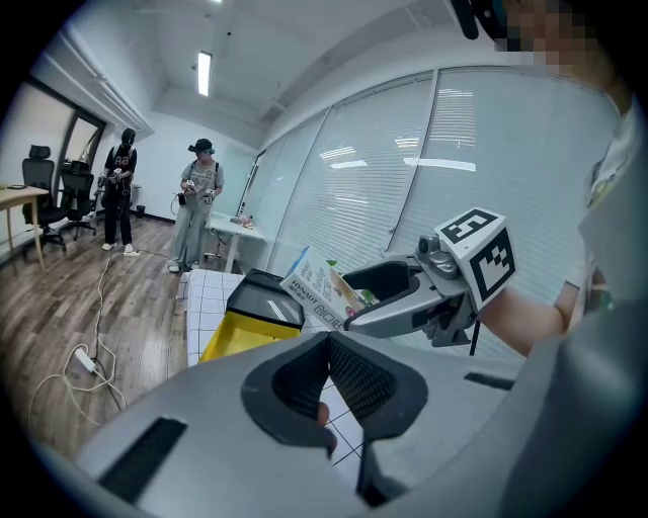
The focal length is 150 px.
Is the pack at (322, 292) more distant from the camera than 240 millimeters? No
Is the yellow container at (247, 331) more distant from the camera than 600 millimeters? No
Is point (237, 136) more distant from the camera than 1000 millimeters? Yes
